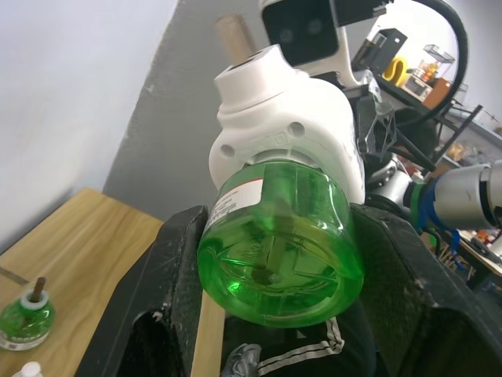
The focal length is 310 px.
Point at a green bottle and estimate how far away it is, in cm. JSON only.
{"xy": [279, 261], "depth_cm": 8.1}
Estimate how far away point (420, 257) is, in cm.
6.5
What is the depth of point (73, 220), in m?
0.45
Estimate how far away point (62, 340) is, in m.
0.30
